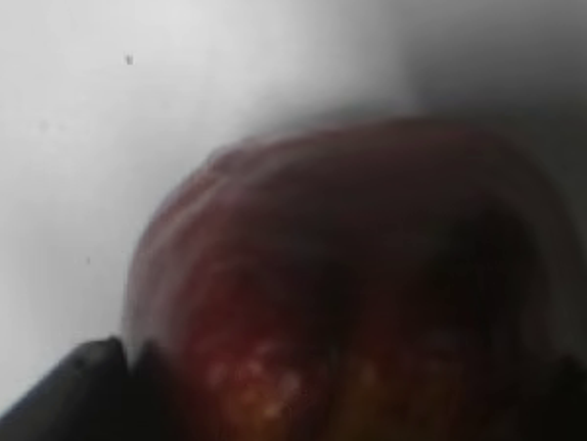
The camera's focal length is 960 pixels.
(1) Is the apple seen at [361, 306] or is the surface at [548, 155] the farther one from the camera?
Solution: the surface at [548, 155]
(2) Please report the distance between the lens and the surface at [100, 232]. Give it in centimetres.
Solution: approx. 17.3 centimetres
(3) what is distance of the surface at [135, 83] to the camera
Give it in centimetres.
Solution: approx. 16.5 centimetres
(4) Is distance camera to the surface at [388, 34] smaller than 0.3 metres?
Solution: yes
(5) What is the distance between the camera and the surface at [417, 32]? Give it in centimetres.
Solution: approx. 15.7 centimetres
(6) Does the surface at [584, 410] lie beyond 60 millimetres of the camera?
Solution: yes
